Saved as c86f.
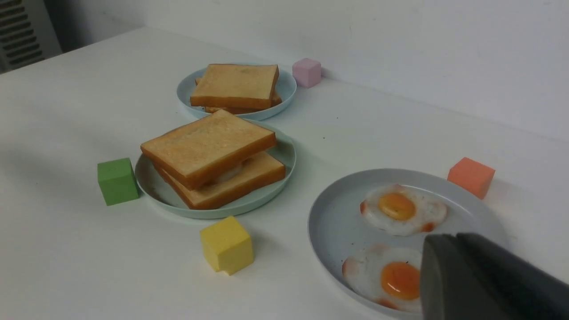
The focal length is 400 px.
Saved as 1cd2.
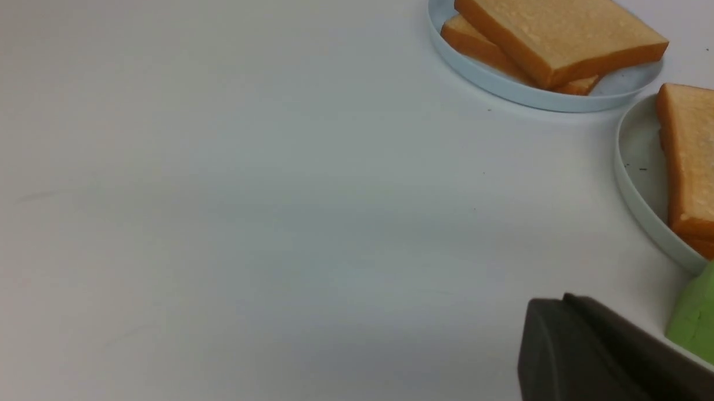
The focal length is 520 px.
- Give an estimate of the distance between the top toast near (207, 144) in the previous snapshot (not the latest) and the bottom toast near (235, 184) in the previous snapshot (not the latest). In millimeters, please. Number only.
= 59
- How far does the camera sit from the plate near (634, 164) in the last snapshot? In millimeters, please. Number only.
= 338
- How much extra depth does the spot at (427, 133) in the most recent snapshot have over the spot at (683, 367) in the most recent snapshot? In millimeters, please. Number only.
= 257
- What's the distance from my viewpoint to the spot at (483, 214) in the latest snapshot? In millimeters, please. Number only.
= 297
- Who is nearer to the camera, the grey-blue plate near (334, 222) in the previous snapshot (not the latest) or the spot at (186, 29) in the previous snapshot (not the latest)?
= grey-blue plate near (334, 222) in the previous snapshot (not the latest)
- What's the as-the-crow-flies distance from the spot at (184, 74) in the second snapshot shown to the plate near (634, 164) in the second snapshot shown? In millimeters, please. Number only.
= 301
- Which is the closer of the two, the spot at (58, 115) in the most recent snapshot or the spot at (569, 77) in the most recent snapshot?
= spot at (58, 115) in the most recent snapshot
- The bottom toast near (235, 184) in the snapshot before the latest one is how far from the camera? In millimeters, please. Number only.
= 452
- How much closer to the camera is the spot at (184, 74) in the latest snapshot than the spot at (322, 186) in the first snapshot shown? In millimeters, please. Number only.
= 128
